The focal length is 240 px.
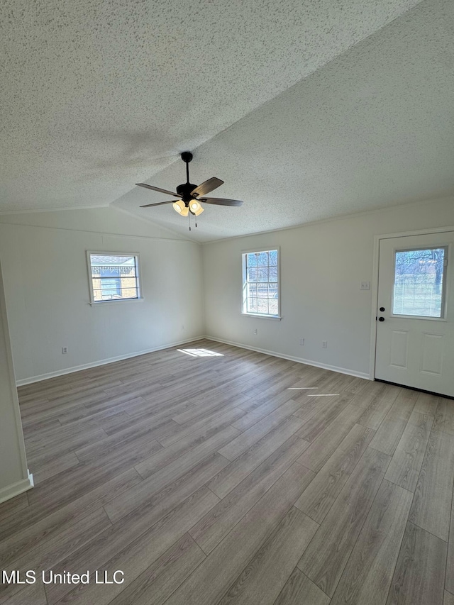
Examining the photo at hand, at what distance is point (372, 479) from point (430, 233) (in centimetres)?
283

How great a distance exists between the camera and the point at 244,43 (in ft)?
3.83

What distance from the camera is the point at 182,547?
1.37 m

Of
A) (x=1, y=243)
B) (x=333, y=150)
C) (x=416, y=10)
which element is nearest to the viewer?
(x=416, y=10)

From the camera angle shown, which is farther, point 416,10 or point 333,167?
point 333,167

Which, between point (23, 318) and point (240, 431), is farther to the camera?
point (23, 318)

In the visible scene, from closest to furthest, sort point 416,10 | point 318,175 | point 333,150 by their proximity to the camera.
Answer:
point 416,10
point 333,150
point 318,175

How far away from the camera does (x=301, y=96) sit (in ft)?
5.52

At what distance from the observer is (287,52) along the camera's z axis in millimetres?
1251

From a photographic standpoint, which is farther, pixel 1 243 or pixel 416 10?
pixel 1 243

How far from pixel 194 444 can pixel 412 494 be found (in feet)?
5.62

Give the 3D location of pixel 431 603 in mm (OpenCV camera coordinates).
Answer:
(966, 1423, 1114)

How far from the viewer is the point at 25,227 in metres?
3.61

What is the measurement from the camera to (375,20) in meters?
1.12

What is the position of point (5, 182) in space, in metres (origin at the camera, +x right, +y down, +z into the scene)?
(-2.11, -1.14, 2.25)

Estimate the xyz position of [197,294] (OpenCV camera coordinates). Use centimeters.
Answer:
(-75, -20, 605)

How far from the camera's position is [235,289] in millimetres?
5355

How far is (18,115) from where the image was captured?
137 centimetres

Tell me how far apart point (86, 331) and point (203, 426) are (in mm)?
3019

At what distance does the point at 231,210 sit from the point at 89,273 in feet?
9.11

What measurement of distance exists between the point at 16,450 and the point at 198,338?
4.47 m

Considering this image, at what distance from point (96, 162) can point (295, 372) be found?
12.4 feet

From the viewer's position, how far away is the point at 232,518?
153 cm
